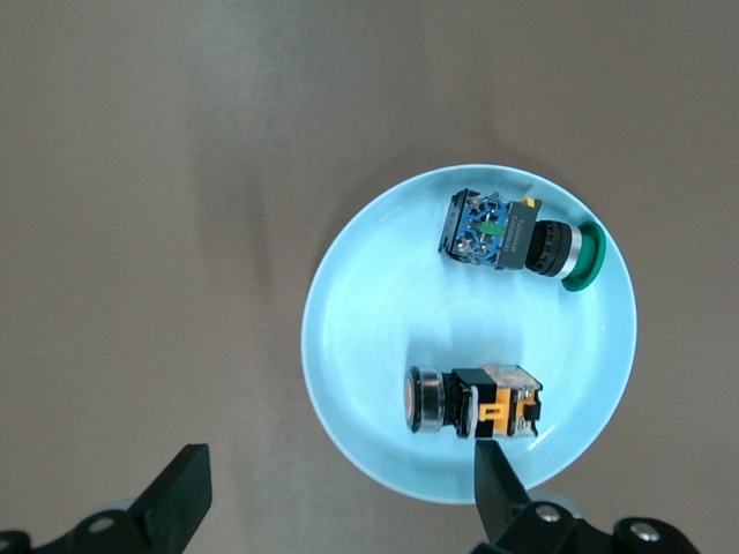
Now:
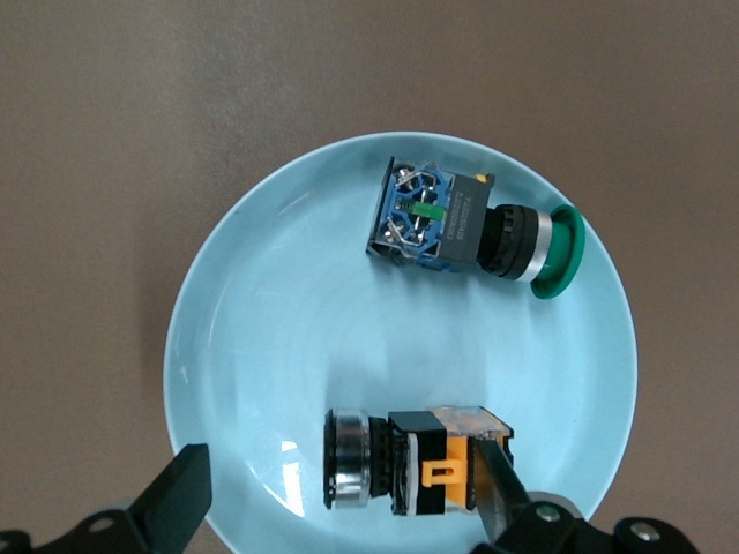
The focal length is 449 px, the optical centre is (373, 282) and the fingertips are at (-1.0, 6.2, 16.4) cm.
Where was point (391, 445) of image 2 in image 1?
[458, 393]
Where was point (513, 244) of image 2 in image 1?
[551, 254]
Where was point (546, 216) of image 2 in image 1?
[577, 230]
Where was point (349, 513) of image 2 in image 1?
[426, 435]
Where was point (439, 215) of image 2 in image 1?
[499, 232]
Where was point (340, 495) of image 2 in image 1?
[423, 425]
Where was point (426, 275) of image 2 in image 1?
[483, 269]
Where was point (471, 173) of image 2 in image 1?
[522, 195]
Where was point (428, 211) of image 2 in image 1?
[491, 230]
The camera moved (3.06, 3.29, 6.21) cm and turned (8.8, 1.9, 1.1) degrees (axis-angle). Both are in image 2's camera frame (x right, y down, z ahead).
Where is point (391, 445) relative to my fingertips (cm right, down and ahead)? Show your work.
Same point in image 1: (458, 393)
Lens distortion: small
With the camera's turn undone = (458, 393) rotated by (-8.8, -1.9, -1.1) degrees = (450, 467)
Parallax in x = 450 - 391 = 59 px
Pixels from centre = 450 - 373 = 77 px
Depth = (focal length * move right - pixels from centre * move ahead) / parallax = (449 * 3.06 - 77 * 6.21) / 59 = (1373.94 - 478.17) / 59 = 895.77 / 59 = 15.2 cm
Right of the camera = (x - centre x) * depth / focal length = (391 - 373) * 15.2 / 449 = 0.6 cm
Down from the camera = (y - centre y) * depth / focal length = (445 - 282) * 15.2 / 449 = 5.5 cm
From the fingertips = (right, down, depth) - fingertips = (0.6, 5.5, 15.2) - (-1.0, 6.2, 16.4) = (1.6, -0.7, -1.2) cm
Is that point where the fingertips would close? yes
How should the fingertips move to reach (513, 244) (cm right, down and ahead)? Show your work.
Same point in image 1: (551, 254)
Lens distortion: small
With the camera's turn undone = (551, 254) rotated by (-8.8, -1.9, -1.1) degrees = (534, 320)
Parallax in y = 320 - 244 = 76 px
Pixels from centre = 320 - 282 = 38 px
Depth = (focal length * move down - pixels from centre * move ahead) / parallax = (449 * 3.29 - 38 * 6.21) / 76 = (1477.21 - 235.98) / 76 = 1241.23 / 76 = 16.3 cm
Right of the camera = (x - centre x) * depth / focal length = (513 - 373) * 16.3 / 449 = 5.1 cm
Down from the camera = (y - centre y) * depth / focal length = (244 - 282) * 16.3 / 449 = -1.4 cm
From the fingertips = (right, down, depth) - fingertips = (5.1, -1.4, 16.3) - (-1.0, 6.2, 16.4) = (6.1, -7.6, -0.1) cm
Is that point where the fingertips would close? no
